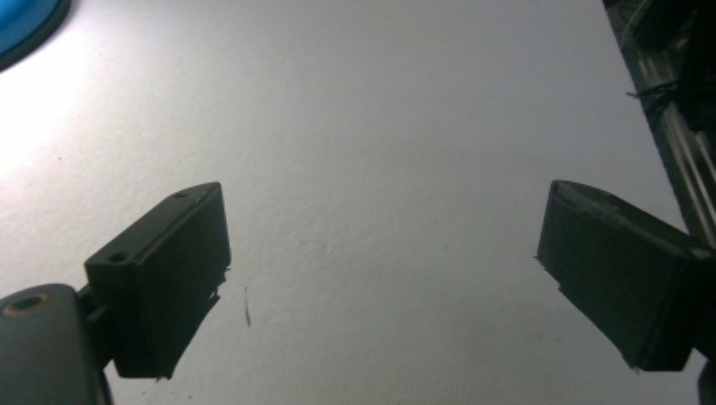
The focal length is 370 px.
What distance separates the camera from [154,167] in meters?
0.175

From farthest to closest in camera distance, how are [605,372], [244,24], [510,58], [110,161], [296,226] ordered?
[244,24]
[510,58]
[110,161]
[296,226]
[605,372]

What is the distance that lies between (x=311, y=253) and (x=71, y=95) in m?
0.177

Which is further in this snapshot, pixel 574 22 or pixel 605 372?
pixel 574 22

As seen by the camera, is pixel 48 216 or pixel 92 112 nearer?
pixel 48 216

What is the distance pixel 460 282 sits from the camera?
137 millimetres

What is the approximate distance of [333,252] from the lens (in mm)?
147

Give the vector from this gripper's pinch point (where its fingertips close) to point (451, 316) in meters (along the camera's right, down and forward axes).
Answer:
(0.025, 0.034, 0.019)

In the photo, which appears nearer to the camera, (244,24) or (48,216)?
(48,216)

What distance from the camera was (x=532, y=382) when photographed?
11.8 cm

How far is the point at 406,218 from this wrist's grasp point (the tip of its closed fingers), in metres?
0.042

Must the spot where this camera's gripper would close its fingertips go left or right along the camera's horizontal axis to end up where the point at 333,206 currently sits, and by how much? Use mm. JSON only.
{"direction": "left", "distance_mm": 19}

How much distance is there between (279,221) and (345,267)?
0.035 meters

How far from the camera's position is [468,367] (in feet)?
0.400

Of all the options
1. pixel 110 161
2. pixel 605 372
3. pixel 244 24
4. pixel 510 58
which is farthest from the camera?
pixel 244 24

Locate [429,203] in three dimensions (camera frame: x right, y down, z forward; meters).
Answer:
(0.031, 0.001, 0.157)

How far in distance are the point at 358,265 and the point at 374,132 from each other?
0.227 ft

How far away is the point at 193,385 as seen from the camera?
0.124 metres

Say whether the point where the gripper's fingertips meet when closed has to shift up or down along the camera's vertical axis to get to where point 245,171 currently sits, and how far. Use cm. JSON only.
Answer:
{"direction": "up", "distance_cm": 2.1}

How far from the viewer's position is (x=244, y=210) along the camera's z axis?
15.9 cm

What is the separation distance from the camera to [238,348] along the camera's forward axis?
130 mm

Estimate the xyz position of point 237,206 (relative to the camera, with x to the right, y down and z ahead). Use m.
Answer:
(-0.053, 0.002, 0.161)

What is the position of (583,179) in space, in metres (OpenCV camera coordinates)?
(0.099, -0.010, 0.159)

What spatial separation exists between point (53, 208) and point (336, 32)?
17.4cm

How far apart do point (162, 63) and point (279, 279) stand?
0.524ft

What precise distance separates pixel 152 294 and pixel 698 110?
1.724 meters

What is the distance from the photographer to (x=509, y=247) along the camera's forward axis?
0.144 metres
